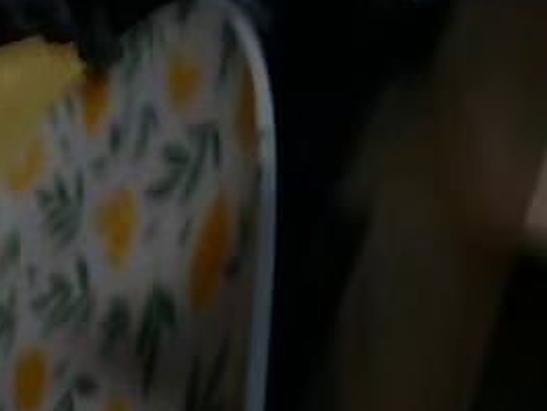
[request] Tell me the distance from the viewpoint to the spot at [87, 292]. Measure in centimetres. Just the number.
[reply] 17.3
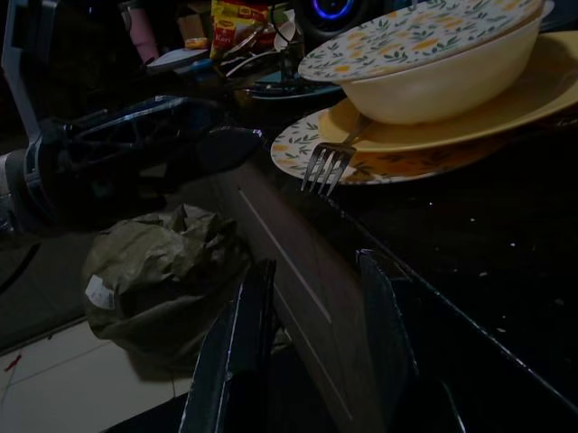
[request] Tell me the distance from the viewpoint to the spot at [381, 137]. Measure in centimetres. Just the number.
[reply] 26.4
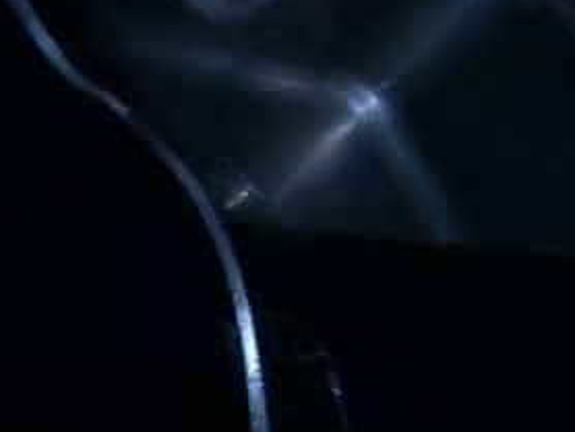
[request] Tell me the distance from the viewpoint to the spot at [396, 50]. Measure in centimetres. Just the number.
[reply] 71.4
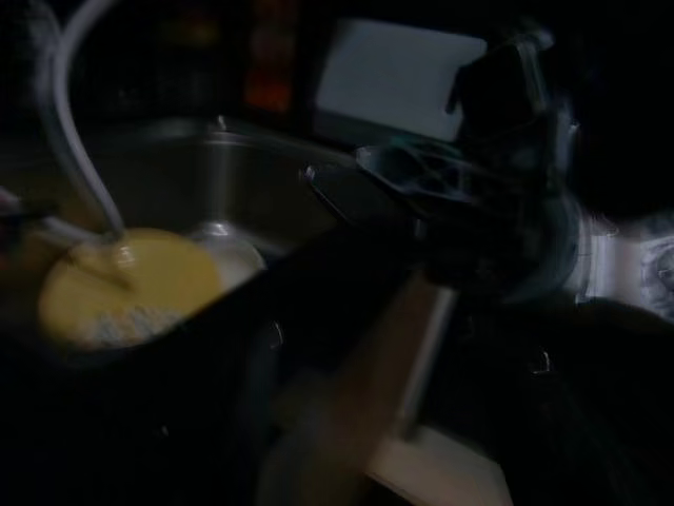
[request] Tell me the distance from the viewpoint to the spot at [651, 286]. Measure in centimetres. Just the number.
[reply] 21.5
